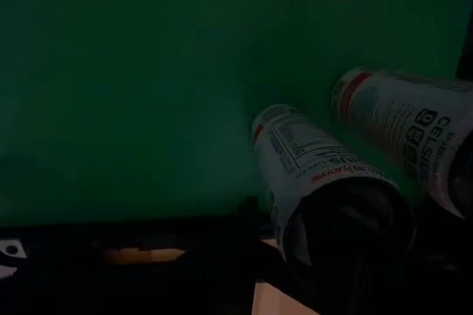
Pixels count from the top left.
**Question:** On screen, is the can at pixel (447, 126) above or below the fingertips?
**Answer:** Above.

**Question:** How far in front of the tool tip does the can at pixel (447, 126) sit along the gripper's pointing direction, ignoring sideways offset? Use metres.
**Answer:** 0.013 metres.

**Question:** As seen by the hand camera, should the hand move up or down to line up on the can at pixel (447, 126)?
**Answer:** Up.

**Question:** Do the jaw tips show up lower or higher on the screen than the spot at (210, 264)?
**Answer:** Higher.

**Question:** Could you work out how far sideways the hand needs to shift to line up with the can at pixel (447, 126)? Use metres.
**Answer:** 0.066 metres right.

